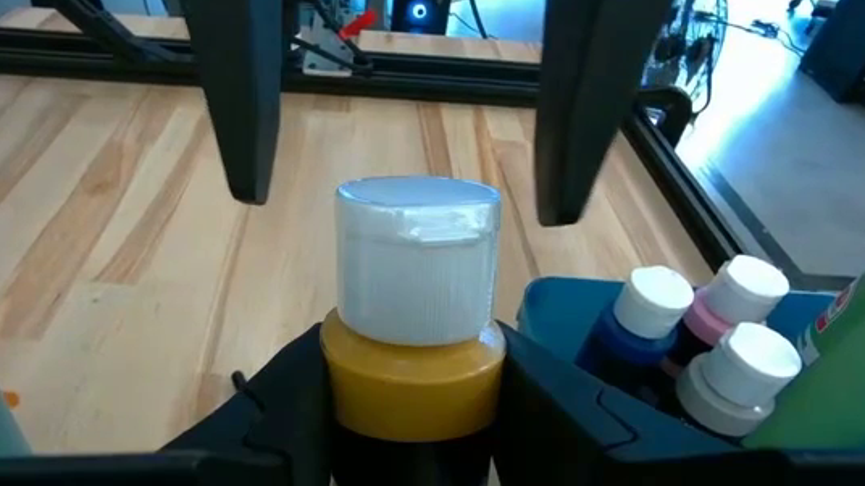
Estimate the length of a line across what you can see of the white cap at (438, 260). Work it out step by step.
Real size ~ 2.4 cm
Opposite edges: (338, 260), (496, 260)
Size in pixels = 496 - 338 = 158 px
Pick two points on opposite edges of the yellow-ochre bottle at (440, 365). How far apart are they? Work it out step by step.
Real size ~ 2.8 cm
Opposite edges: (328, 365), (501, 365)
Size in pixels = 501 - 328 = 173 px
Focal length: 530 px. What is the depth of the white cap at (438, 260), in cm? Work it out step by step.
Distance = focal length * real size / size in pixels = 530 * 2.4 / 158 = 8.1 cm
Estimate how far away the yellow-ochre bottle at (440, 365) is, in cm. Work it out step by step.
Distance = focal length * real size / size in pixels = 530 * 2.8 / 173 = 8.6 cm
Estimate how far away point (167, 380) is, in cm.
29.2
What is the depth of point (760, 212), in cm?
187.3
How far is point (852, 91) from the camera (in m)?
2.52
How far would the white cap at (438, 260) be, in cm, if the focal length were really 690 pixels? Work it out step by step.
Distance = focal length * real size / size in pixels = 690 * 2.4 / 158 = 10.5 cm
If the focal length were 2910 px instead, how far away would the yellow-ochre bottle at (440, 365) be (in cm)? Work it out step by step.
Distance = focal length * real size / size in pixels = 2910 * 2.8 / 173 = 47.1 cm
